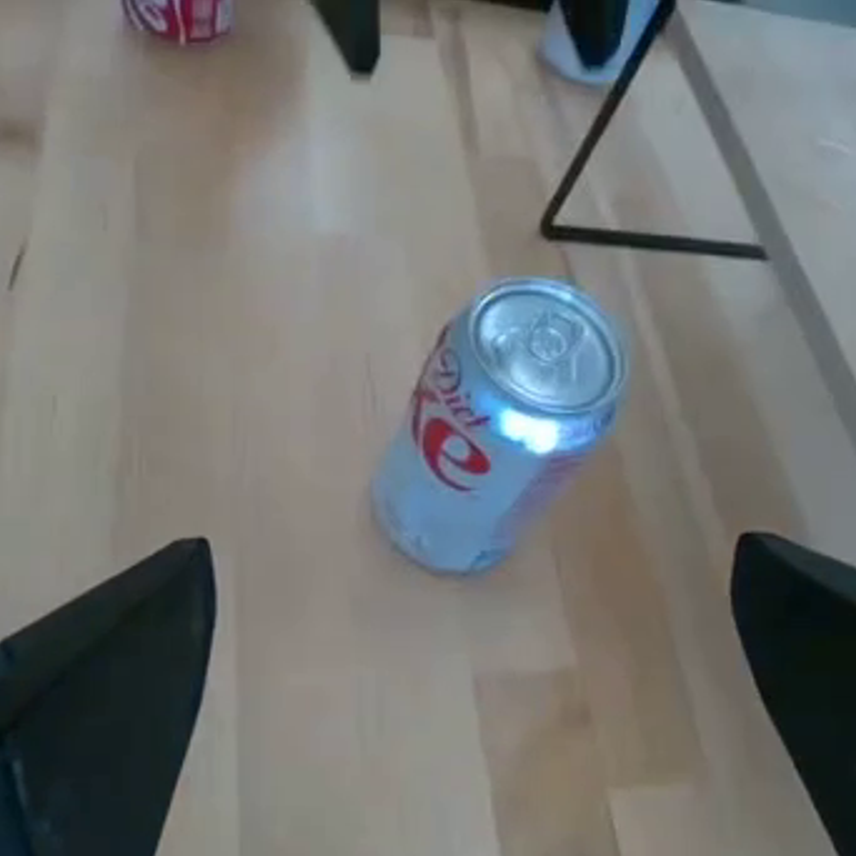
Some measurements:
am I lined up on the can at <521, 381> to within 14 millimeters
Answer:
No
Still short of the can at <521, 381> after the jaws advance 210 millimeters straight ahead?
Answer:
No
